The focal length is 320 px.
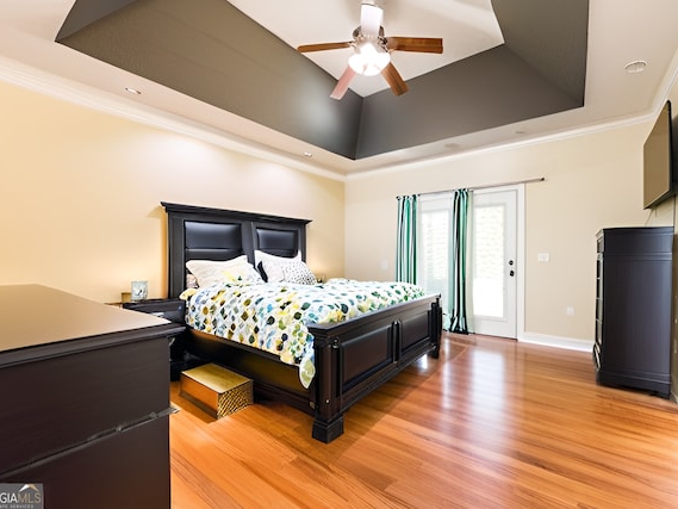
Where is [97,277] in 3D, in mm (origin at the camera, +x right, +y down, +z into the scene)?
(-2314, 217, 3165)

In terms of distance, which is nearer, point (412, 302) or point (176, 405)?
point (176, 405)

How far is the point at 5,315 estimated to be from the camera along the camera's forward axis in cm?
111

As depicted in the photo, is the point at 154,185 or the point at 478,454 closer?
the point at 478,454

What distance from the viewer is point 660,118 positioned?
2.58m

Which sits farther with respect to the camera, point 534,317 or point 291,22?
point 534,317

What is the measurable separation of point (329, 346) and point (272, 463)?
71 centimetres

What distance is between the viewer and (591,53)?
2.43 m

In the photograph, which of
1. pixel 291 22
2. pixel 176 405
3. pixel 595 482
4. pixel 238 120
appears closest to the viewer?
pixel 595 482

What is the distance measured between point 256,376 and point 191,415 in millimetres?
527

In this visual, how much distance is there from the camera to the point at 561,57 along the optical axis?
275 cm

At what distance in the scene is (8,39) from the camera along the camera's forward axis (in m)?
2.42

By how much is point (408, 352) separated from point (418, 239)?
7.99 ft

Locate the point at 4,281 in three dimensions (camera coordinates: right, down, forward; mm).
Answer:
(-2689, 221, 2678)

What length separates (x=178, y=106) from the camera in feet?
11.3

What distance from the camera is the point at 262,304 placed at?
2.46 metres

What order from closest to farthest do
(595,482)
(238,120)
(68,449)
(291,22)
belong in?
(68,449), (595,482), (291,22), (238,120)

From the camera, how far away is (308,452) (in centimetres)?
193

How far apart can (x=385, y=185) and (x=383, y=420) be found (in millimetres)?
4003

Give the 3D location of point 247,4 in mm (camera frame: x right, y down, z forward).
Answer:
(-788, -2163, 2815)

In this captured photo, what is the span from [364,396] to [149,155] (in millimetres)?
3263

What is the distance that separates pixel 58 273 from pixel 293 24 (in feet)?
10.3

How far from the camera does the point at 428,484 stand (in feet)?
5.41
